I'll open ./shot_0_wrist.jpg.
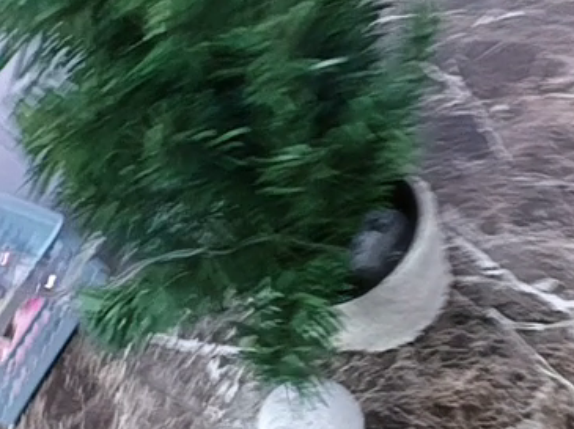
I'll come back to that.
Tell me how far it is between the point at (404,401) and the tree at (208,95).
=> 20.3 centimetres
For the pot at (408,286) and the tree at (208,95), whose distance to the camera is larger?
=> the pot
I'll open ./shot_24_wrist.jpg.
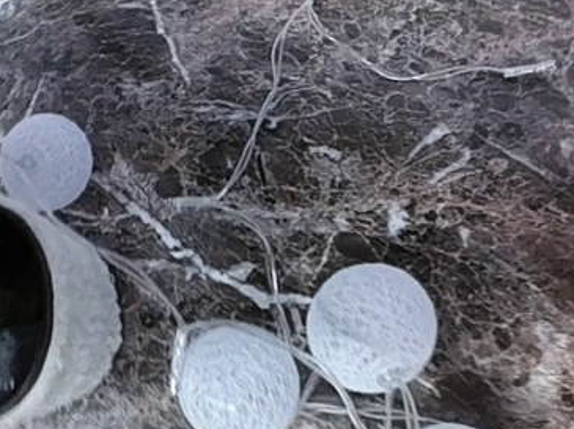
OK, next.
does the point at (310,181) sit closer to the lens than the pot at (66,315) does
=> no
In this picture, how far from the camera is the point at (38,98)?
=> 30.7 centimetres
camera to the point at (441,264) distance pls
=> 22.8 centimetres
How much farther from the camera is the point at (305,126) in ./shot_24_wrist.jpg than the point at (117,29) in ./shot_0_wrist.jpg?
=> 10.5 centimetres
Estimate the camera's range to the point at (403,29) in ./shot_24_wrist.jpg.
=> 25.7 centimetres
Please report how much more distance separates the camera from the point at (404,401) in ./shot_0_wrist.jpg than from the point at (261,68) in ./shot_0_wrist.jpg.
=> 12.5 centimetres
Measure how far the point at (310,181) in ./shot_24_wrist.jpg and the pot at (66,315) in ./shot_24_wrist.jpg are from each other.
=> 12.4 centimetres
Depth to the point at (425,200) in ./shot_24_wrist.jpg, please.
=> 23.6 centimetres
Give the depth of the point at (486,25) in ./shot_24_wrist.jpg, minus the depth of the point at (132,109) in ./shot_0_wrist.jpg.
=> 9.0 centimetres
